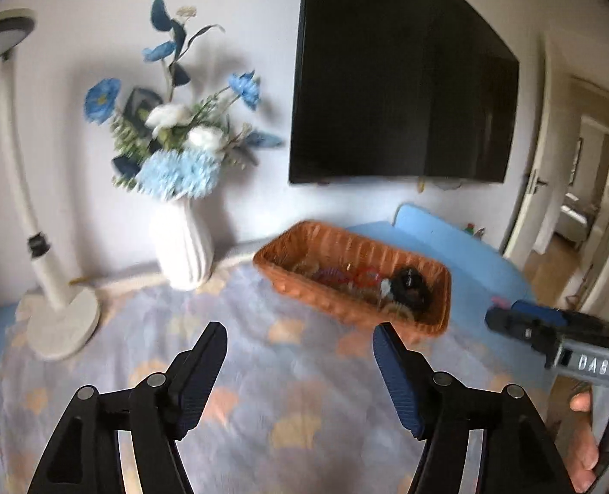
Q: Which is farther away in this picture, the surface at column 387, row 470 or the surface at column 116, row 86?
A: The surface at column 116, row 86.
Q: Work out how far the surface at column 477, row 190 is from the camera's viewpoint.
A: 951 millimeters.
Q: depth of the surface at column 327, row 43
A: 315 millimeters.
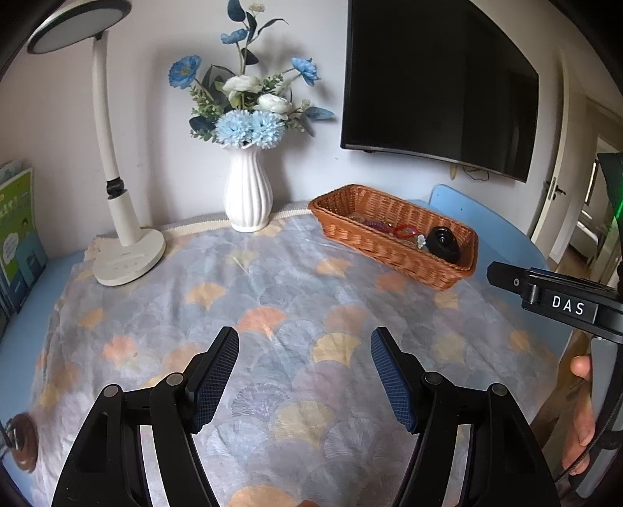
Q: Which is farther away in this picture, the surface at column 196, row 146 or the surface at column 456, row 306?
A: The surface at column 196, row 146.
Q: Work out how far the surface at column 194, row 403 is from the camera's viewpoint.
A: 63 millimeters.
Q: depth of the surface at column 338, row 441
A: 172 millimeters.
